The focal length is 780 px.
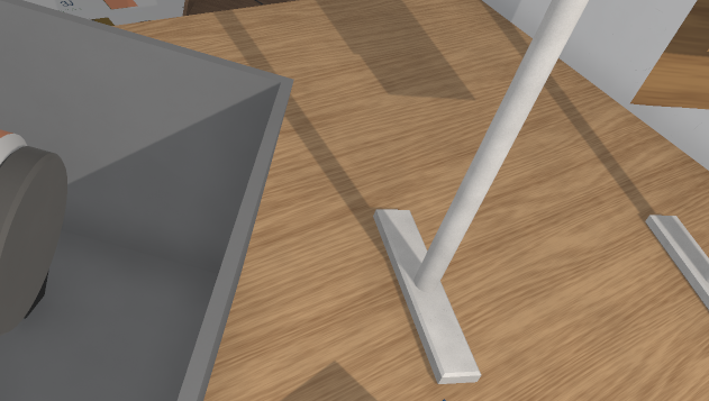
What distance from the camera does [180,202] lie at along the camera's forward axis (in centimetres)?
50.4

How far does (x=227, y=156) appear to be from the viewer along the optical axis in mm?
476

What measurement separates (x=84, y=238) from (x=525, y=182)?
1.322ft

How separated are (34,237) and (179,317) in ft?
0.62

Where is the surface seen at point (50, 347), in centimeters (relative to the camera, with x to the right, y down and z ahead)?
(-18.4, 8.9, 46.3)

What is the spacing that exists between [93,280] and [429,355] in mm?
233

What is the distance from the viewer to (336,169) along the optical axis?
67.2cm

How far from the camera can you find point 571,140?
2.667ft

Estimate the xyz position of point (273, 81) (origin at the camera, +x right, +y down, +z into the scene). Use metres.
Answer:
(-0.046, -0.067, 0.438)

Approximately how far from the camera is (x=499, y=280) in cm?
62.6

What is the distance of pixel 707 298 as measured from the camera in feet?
2.20

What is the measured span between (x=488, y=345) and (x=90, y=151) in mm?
308

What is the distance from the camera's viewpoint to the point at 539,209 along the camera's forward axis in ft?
2.33

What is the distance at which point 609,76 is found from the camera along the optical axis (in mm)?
902

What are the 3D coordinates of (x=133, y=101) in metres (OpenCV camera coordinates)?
(-0.131, -0.059, 0.456)

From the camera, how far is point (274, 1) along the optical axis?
2.47 metres
